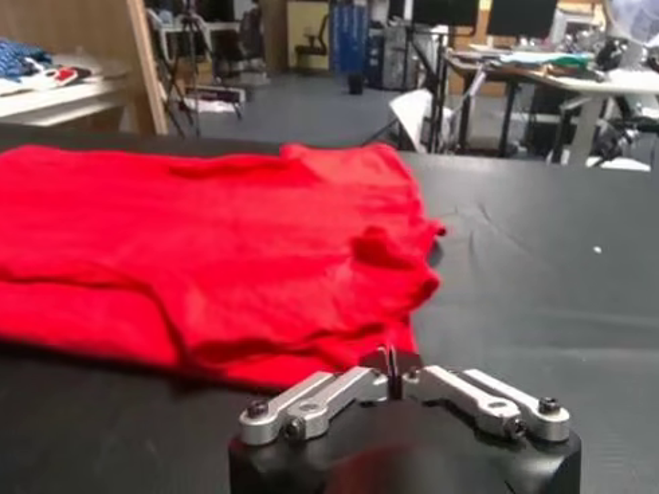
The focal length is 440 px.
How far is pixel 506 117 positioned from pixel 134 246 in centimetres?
326.5

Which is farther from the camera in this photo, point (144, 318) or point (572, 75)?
point (572, 75)

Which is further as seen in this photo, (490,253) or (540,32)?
(540,32)

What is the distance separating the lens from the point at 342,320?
0.833 ft

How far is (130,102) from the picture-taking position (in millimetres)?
1227

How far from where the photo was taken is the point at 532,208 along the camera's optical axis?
43.4 cm

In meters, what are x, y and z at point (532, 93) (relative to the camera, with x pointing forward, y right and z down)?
(3.780, 1.798, -1.363)

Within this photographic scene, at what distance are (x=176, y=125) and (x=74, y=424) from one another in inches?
148.68

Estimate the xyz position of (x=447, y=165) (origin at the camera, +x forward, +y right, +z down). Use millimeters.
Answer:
(547, 149, -102)

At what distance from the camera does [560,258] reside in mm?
347

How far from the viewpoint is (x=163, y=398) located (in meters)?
0.230

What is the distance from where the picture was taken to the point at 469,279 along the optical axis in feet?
1.051

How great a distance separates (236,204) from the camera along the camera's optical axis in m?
0.423

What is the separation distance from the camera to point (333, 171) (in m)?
0.500

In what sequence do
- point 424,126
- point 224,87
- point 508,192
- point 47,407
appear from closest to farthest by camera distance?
point 47,407
point 508,192
point 424,126
point 224,87

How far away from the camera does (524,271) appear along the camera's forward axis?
32.9 centimetres

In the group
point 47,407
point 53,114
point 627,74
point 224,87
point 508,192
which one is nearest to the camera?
point 47,407

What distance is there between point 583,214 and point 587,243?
0.067m

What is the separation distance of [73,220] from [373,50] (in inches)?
265.71

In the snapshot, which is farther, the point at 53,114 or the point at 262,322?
the point at 53,114

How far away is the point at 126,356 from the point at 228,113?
457.2cm

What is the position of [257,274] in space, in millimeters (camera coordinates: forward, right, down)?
(297, -47, 18)

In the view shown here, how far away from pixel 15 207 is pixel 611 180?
0.626 meters
